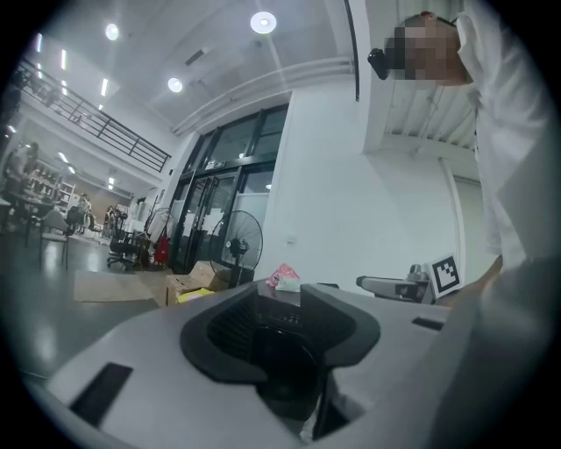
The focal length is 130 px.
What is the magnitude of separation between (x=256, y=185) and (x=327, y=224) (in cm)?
158.7

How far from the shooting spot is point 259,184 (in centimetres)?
239.4

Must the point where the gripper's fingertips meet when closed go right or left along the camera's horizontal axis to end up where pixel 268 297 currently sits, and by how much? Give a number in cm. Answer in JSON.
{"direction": "left", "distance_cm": 6.9}

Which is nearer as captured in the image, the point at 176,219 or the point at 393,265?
the point at 393,265

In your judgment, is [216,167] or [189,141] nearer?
[216,167]

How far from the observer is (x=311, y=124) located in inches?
72.18

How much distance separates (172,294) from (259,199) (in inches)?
73.23

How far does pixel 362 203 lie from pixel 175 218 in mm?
4205

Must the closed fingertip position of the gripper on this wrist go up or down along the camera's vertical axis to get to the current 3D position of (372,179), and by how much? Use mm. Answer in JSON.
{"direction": "up", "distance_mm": 553}

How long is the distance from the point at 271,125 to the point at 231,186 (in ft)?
6.070

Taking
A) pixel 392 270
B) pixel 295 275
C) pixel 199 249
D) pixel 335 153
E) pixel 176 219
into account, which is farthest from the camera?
pixel 176 219

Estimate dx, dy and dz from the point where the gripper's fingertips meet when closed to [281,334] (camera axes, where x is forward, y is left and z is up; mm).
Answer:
(421, 3, -494)

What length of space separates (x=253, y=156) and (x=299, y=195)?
1492 mm

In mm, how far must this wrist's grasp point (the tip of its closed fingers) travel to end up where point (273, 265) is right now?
1445

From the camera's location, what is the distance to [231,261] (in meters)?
2.055

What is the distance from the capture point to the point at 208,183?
2.863 meters

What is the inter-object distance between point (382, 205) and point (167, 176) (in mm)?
5618

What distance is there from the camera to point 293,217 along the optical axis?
1.539 metres

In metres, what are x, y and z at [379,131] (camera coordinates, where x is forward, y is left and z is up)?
(1.066, -1.072, 0.978)

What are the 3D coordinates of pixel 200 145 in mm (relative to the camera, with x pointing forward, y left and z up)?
(3918, 2880, 2765)

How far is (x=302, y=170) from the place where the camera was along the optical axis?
65.35 inches

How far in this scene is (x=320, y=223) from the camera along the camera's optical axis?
141.6 centimetres

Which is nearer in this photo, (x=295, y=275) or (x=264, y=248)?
(x=295, y=275)

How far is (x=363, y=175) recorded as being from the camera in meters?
1.367

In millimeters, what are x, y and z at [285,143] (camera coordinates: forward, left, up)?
(1892, -70, 1237)

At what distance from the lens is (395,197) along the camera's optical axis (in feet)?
3.874

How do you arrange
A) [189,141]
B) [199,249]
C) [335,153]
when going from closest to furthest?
[335,153] → [199,249] → [189,141]
